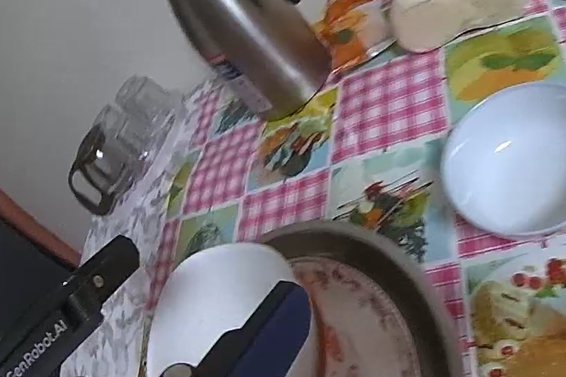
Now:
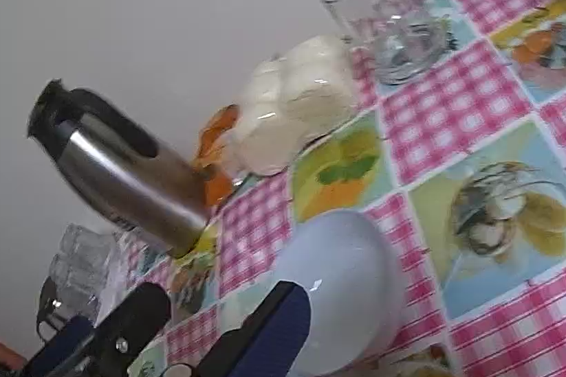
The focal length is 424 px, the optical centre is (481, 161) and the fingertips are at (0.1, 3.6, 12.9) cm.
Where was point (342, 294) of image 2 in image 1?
[526, 163]
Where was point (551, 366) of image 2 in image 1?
out of view
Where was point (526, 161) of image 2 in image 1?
out of view
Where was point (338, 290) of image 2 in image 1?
[523, 158]
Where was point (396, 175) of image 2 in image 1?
out of view
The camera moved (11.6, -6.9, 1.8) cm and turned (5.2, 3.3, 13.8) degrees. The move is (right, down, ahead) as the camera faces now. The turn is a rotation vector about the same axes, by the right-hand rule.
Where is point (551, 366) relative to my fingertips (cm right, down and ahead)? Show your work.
In image 1: out of view, so can't triangulate
Depth ≈ 22.0 cm
Right of the camera ≈ 4.0 cm
Down from the camera ≈ 11.7 cm
From the fingertips = (right, down, depth) - fingertips = (4.0, 11.7, 22.0) - (0.1, 3.6, 12.9) = (3.9, 8.1, 9.1) cm
If I closed now, would that point be between the fingertips? no
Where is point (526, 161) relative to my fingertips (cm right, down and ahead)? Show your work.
In image 1: out of view, so can't triangulate
Depth ≈ 30.4 cm
Right of the camera = (x - centre x) · depth / focal length = (526 - 481) · 30.4 / 424 = 3.2 cm
Down from the camera = (y - centre y) · depth / focal length = (161 - 161) · 30.4 / 424 = 0.0 cm
From the fingertips = (right, down, depth) - fingertips = (3.2, 0.0, 30.4) - (0.1, 3.6, 12.9) = (3.1, -3.6, 17.5) cm
If I closed now, would that point be between the fingertips? no
